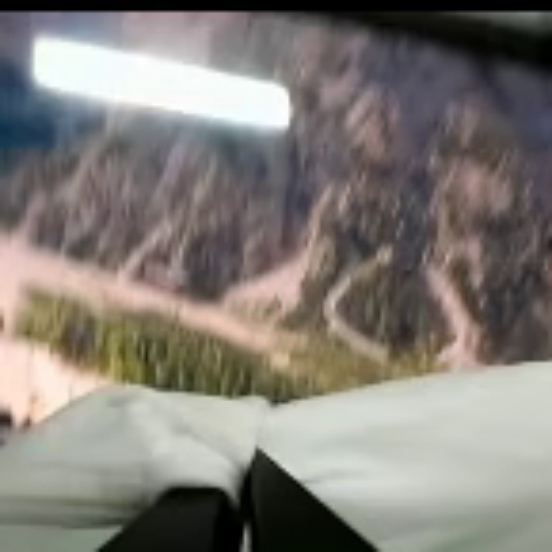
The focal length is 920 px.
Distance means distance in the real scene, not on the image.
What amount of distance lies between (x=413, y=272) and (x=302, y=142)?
0.158 m

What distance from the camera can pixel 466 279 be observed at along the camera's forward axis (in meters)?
0.834

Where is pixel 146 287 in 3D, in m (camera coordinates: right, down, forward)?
(-0.099, 0.009, 0.700)

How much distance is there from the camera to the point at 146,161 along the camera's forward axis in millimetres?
770

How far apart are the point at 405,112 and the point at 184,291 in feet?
1.128

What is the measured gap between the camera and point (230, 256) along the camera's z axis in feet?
2.450

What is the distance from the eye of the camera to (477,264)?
0.851 meters

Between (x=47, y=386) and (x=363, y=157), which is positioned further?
(x=363, y=157)

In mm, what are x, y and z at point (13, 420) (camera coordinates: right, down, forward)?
(-177, 97, 601)

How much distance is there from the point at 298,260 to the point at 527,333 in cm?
22.0

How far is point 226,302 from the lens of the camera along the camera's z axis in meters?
0.721

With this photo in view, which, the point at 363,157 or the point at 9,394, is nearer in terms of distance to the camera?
the point at 9,394

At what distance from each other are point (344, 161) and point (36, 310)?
0.339 meters

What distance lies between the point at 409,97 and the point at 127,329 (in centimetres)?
42.7

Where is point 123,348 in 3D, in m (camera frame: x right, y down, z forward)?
(-0.111, 0.053, 0.663)

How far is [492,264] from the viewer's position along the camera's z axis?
0.858 m

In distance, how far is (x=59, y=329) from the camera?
2.138 feet

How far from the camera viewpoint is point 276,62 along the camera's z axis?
2.965 feet

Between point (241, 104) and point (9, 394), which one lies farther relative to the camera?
point (241, 104)

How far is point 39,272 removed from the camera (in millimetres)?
670

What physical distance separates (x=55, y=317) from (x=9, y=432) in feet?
0.317
